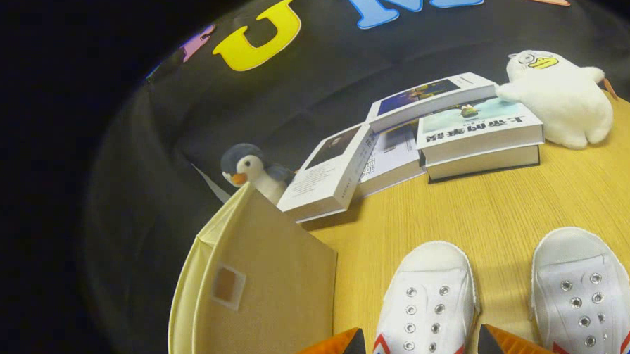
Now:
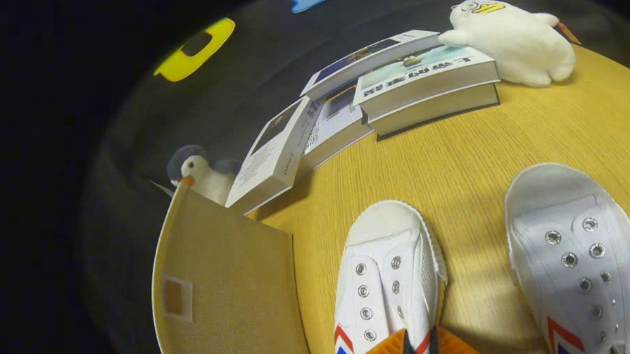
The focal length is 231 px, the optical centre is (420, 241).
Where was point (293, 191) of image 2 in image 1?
[345, 213]
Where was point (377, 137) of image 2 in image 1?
[429, 180]
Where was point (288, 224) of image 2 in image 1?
[334, 242]
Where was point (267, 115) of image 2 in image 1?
[323, 132]
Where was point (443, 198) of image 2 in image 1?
[481, 244]
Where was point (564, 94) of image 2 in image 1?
[596, 157]
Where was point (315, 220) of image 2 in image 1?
[362, 244]
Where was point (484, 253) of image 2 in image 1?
[510, 293]
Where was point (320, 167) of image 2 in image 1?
[372, 196]
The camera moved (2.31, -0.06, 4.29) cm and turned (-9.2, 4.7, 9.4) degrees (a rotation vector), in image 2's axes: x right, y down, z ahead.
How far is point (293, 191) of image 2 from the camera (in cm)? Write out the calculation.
In image 1: (345, 213)
Lens distortion: too large to triangulate
Depth by eye ≈ 32.9 cm
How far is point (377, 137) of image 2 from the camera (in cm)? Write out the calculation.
In image 1: (429, 180)
Lens distortion: too large to triangulate
Depth by eye ≈ 28.1 cm
